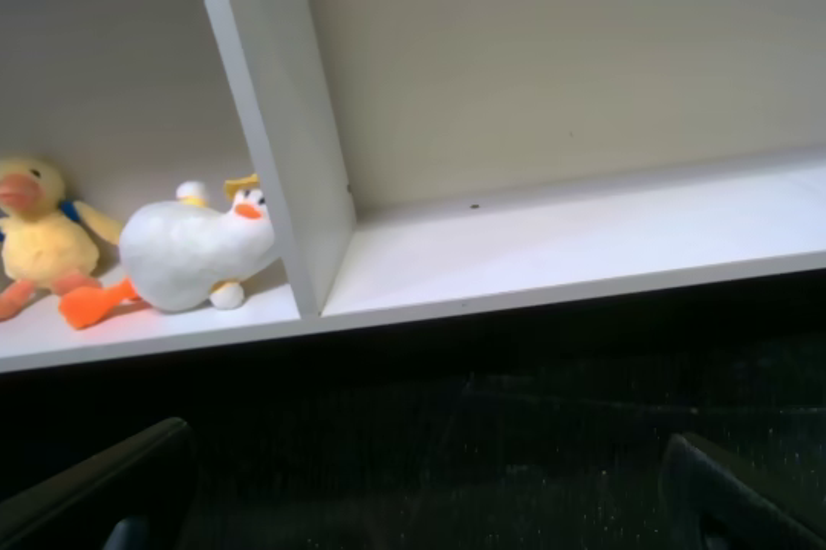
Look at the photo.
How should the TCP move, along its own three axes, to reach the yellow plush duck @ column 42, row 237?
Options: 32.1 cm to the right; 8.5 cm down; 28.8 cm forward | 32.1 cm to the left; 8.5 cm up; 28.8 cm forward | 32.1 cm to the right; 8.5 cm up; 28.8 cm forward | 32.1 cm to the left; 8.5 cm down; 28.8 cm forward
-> 32.1 cm to the left; 8.5 cm down; 28.8 cm forward
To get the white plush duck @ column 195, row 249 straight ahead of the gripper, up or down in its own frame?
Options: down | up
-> down
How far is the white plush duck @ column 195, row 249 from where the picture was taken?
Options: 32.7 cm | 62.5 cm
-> 32.7 cm
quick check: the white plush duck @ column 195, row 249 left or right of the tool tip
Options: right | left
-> left
